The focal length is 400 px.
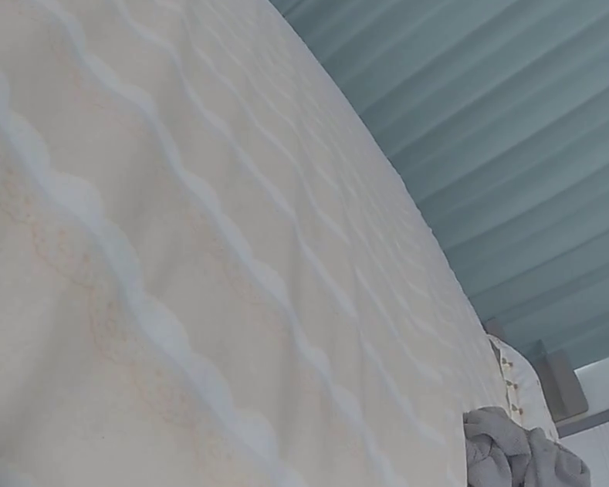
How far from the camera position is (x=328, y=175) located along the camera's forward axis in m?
0.422

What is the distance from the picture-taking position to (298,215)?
285 millimetres

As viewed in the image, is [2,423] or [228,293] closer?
[2,423]

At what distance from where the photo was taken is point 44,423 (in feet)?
0.247

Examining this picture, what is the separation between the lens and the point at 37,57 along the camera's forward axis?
139 millimetres

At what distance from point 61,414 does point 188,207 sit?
11.2cm

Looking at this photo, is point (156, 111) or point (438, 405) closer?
point (156, 111)

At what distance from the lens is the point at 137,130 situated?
0.172 metres

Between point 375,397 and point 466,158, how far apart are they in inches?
52.07

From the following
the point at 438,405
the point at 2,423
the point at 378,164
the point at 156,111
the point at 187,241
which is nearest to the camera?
the point at 2,423

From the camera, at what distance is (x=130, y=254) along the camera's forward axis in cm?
13.0

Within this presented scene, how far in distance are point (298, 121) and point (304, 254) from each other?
0.227m

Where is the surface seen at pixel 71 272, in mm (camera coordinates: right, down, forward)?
(-68, 7, 105)

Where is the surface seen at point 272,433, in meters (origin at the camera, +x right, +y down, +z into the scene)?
(-0.010, 0.075, 0.150)

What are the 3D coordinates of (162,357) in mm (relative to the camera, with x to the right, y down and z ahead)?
(-45, 37, 120)

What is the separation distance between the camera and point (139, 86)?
195mm

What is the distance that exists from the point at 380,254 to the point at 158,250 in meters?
0.331

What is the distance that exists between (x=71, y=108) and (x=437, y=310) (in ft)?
1.837

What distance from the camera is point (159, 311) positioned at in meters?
0.129

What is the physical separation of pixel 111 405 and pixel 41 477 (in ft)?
0.096

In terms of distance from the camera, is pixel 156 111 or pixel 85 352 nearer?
pixel 85 352

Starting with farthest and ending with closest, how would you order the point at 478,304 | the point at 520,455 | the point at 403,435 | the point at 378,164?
the point at 478,304
the point at 378,164
the point at 520,455
the point at 403,435

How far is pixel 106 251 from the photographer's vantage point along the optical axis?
0.121m
